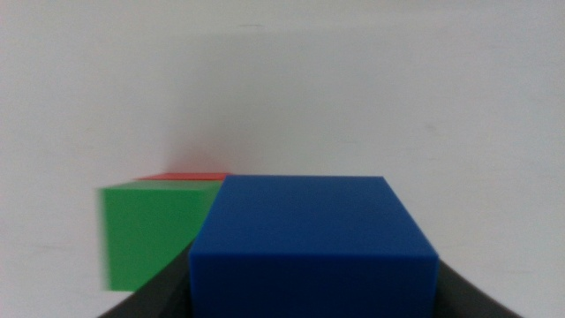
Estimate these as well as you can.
the blue cube at (312, 248) separation from fingertips	1.1 inches.
claw tip to the green cube at (154, 211) distance	3.6 inches.
